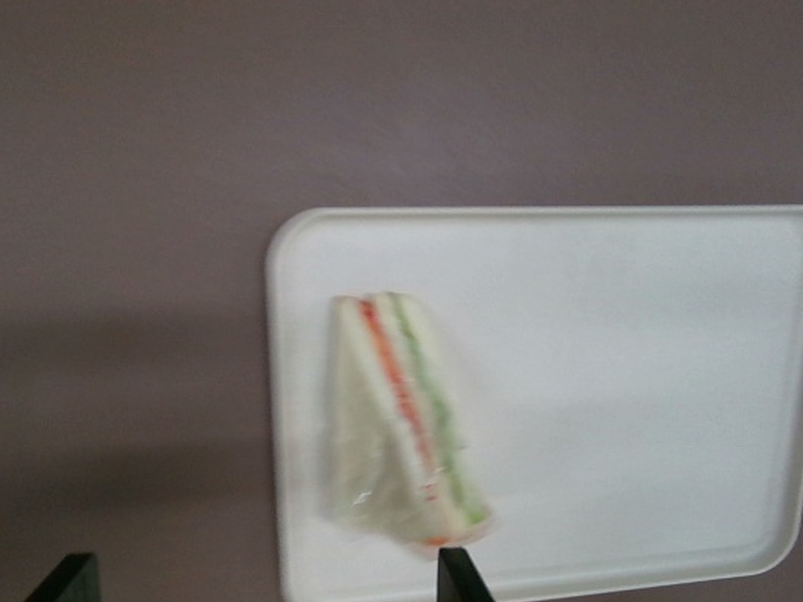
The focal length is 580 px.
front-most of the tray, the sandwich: sandwich
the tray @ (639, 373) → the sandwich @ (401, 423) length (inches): 7.4
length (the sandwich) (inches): 5.7
